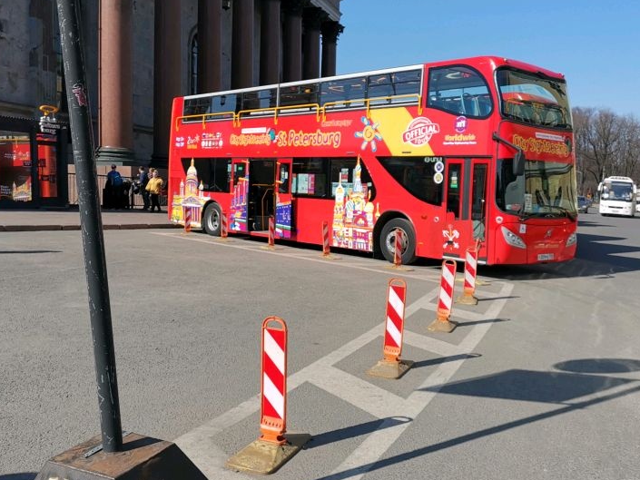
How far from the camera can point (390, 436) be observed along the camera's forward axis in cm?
447

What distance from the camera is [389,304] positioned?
6039 mm

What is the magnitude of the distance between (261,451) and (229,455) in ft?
0.74

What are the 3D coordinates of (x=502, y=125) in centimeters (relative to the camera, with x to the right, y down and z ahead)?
(356, -223, 1214)

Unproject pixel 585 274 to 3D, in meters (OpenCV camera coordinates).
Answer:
(5.89, 0.77, 13.83)

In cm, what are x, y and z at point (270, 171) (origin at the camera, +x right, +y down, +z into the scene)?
(-137, -188, 1743)

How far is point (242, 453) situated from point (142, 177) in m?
24.5

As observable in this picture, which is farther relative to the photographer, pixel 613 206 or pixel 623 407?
pixel 613 206

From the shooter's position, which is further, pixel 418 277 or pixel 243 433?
pixel 418 277

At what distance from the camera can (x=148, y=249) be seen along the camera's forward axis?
15.0 metres

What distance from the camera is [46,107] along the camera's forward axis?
24.9 metres

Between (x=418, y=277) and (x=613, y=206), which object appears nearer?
(x=418, y=277)

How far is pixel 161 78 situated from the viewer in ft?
94.0

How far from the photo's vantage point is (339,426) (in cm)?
465

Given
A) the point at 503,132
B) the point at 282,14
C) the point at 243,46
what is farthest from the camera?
the point at 282,14

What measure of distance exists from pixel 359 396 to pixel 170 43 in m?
26.4

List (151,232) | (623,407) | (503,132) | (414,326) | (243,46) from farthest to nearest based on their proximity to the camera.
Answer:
(243,46) > (151,232) > (503,132) > (414,326) > (623,407)

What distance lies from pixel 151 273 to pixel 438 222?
5905mm

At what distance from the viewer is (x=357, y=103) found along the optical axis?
15.0 m

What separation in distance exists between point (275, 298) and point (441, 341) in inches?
118

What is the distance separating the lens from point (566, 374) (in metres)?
6.09

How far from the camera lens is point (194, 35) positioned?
36535 millimetres

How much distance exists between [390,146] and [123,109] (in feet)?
50.3
